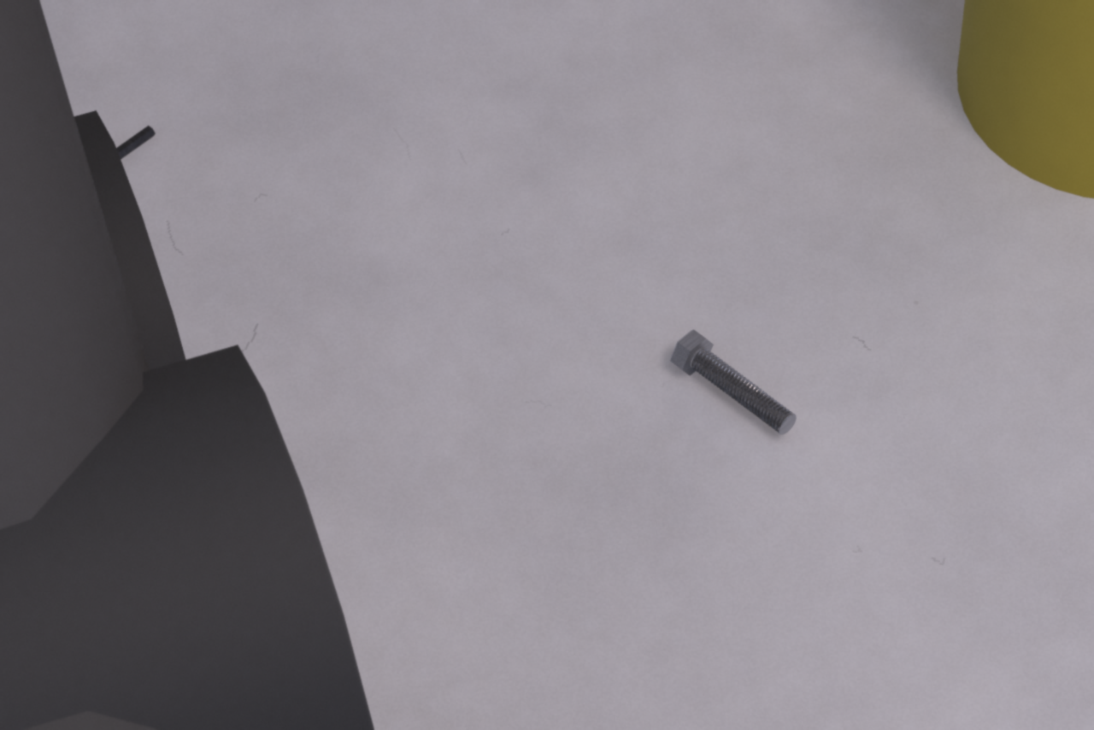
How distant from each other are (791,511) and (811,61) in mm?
143

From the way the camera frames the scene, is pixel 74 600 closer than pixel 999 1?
Yes

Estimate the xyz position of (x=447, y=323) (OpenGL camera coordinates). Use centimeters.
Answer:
(-2.4, 1.0, -77.8)

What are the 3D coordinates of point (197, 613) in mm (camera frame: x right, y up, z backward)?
(-47, -33, -433)

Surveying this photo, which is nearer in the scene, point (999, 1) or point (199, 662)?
point (199, 662)

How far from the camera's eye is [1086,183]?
79.4 centimetres

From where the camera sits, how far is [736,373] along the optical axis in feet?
2.484

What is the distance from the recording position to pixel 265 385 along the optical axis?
76.8 centimetres

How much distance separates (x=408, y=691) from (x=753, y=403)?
10.8 centimetres

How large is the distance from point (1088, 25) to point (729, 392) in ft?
0.393

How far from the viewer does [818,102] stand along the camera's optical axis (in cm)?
82.1

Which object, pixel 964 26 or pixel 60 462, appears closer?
pixel 60 462

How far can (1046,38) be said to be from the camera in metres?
0.765

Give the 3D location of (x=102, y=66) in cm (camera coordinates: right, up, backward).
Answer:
(-11.5, 7.7, -83.5)

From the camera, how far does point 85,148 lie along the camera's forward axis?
553 millimetres

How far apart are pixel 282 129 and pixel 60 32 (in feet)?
0.229

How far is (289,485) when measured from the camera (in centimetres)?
43.9

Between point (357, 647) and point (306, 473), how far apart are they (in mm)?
51

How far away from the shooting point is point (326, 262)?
31.14 inches

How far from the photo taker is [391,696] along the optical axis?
28.04 inches

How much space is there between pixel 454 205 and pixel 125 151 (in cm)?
8.5
